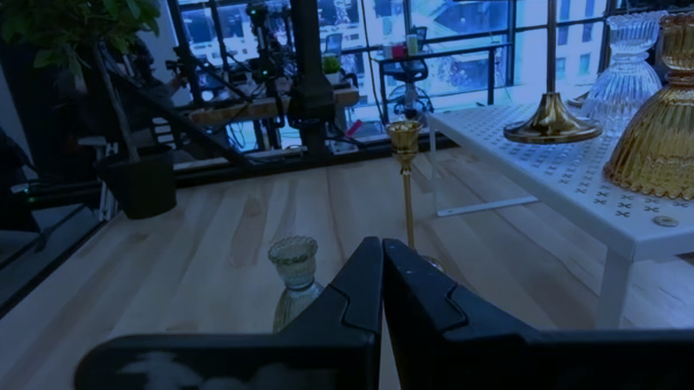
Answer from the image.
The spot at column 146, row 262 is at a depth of 480 mm.
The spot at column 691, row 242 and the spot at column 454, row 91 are 3687 mm apart.
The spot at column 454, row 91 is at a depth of 3599 mm.
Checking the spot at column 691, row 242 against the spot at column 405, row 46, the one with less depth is the spot at column 691, row 242.
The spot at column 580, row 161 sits 259 mm from the camera.
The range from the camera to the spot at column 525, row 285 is 349 mm.
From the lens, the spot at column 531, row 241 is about 418 mm away.
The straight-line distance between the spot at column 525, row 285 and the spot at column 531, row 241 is 87 mm.
